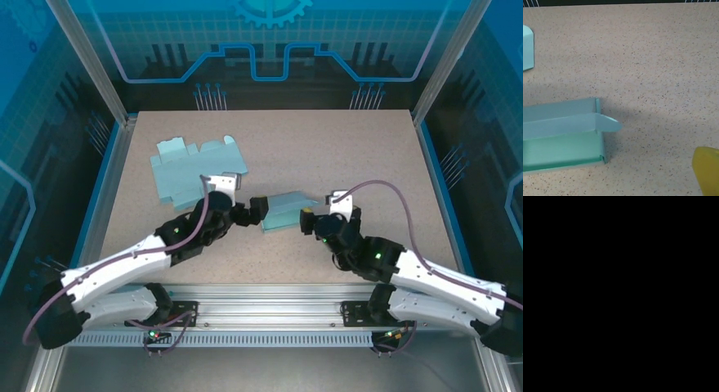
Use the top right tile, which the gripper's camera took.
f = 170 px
Measured sideways from the fingers, the position of the box located at x=550, y=125 is 0.061 m left.
From where the picture was taken, the box located at x=550, y=125 is about 0.190 m away.
